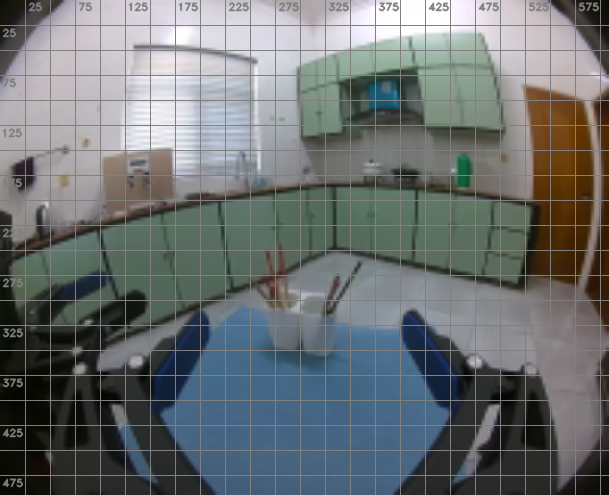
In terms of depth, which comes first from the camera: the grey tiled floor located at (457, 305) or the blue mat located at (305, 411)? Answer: the blue mat
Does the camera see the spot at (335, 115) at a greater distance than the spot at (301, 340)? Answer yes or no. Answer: yes
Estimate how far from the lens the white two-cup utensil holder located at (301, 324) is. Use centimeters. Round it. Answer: roughly 45 centimeters
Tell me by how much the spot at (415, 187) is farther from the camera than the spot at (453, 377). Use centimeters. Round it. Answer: roughly 181 centimeters
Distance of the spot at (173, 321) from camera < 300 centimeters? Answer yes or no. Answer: yes
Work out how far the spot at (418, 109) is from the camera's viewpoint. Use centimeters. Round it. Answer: roughly 202 centimeters
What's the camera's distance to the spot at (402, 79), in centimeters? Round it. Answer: roughly 183 centimeters
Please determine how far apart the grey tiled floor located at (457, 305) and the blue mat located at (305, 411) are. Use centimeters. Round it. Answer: roughly 154 centimeters
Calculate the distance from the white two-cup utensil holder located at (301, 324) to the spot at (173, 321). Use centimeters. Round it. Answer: roughly 136 centimeters
